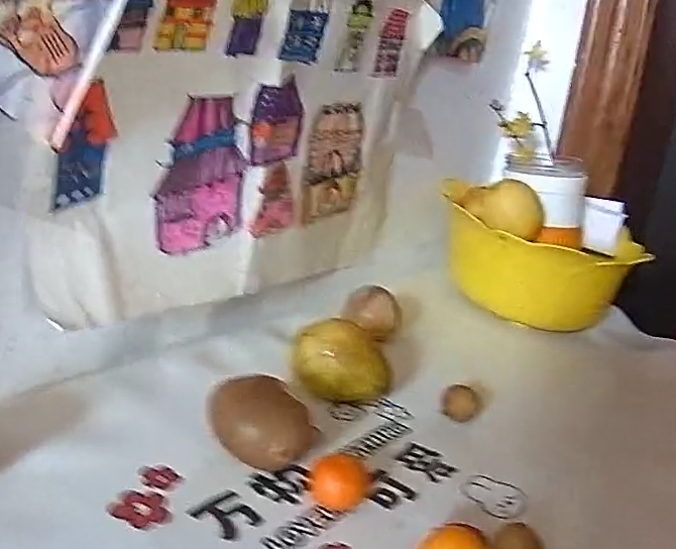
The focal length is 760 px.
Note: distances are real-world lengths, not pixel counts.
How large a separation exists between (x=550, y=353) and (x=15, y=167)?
0.485 m

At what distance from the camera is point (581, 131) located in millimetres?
797

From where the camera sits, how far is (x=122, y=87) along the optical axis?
0.431 m

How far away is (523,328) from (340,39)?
324 millimetres

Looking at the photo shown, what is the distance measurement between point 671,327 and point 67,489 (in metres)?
0.874

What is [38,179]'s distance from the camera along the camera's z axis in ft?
1.348

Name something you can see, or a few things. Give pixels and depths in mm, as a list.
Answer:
- yellow bowl (539,267): 664 mm
- brown kiwi (261,421): 405 mm
- green-yellow mango (342,360): 497 mm

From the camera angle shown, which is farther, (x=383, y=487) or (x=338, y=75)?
(x=338, y=75)

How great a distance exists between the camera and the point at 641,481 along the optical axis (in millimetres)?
495

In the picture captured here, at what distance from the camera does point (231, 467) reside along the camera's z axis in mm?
421

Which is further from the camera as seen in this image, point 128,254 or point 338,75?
point 338,75

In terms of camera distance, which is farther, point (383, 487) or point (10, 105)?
point (383, 487)

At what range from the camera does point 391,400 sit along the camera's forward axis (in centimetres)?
53.6

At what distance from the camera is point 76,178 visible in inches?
16.99

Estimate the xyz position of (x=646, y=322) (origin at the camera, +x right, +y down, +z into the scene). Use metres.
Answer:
(0.440, 0.051, 1.009)

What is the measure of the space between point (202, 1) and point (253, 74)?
2.99 inches

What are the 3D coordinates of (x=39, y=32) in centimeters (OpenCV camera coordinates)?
(-15.8, -14.1, 37.8)

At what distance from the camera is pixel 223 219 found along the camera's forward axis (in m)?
0.536
